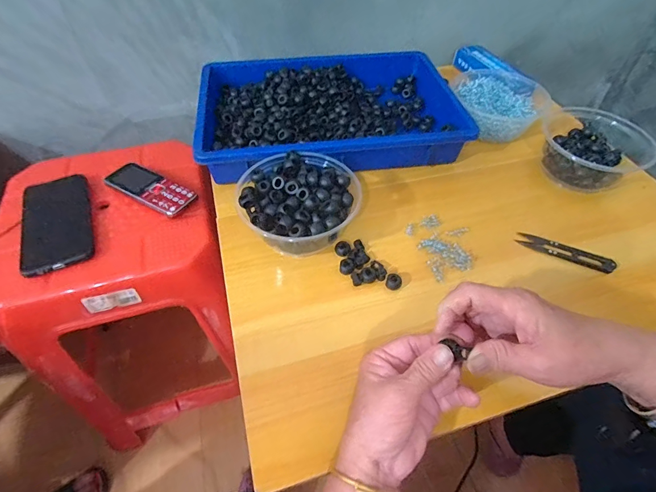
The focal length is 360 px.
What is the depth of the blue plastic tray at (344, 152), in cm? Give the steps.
Opposite edges: (193, 141), (476, 123)
Real size parallel to the image plane ≈ 42.0 cm
Size in pixels = √((476 − 193)² + (141 − 123)²) = 284 px
Depth = focal length × real size ÷ size in pixels = 360 × 42.0 ÷ 284 = 53.2 cm
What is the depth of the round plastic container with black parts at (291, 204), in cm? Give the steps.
Opposite edges: (236, 201), (362, 201)
Real size parallel to the image plane ≈ 14.4 cm
Size in pixels = 362 − 236 = 126 px
Depth = focal length × real size ÷ size in pixels = 360 × 14.4 ÷ 126 = 41.1 cm
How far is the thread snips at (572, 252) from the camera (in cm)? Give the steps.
Opposite edges: (518, 238), (616, 268)
Real size parallel to the image plane ≈ 11.9 cm
Size in pixels = √((616 − 518)² + (268 − 238)²) = 102 px
Depth = focal length × real size ÷ size in pixels = 360 × 11.9 ÷ 102 = 42.0 cm
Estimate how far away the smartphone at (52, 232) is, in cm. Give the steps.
Opposite edges: (58, 179), (58, 270)
Real size parallel to the image plane ≈ 11.9 cm
Size in pixels = 270 − 179 = 91 px
Depth = focal length × real size ÷ size in pixels = 360 × 11.9 ÷ 91 = 47.1 cm
